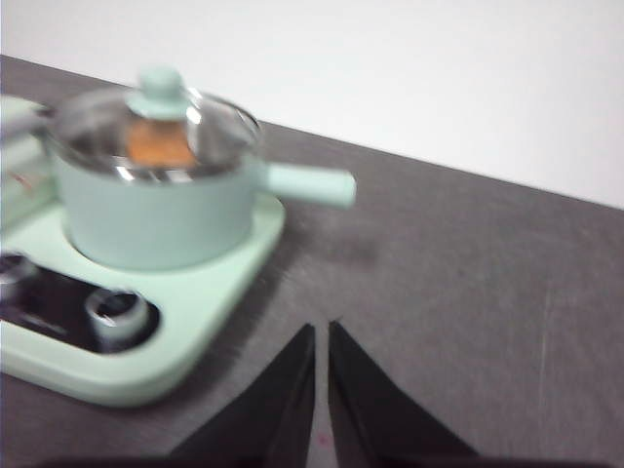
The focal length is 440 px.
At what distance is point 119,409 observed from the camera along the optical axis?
30.0 centimetres

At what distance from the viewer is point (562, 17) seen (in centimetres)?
58.7

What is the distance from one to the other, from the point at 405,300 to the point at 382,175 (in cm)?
27.7

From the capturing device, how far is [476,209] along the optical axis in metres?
0.625

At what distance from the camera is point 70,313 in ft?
0.948

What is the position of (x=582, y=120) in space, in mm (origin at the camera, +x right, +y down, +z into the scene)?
(383, -164, 645)

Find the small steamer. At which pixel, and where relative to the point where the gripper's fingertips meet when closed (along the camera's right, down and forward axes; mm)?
(157, 209), offset (-112, -46, 179)

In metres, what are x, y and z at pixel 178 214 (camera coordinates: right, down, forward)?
(-0.099, -0.012, 0.311)

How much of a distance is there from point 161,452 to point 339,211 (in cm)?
35.1

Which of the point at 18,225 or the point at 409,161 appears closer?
the point at 18,225

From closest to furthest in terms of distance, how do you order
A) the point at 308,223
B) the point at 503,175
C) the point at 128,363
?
the point at 128,363, the point at 308,223, the point at 503,175

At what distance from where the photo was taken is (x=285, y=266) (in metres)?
0.453

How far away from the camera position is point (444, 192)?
0.654 metres

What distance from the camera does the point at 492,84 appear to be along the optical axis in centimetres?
65.5

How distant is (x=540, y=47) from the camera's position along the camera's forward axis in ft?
2.010

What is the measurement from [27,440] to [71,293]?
93 millimetres

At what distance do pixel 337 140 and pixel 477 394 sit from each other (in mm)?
495
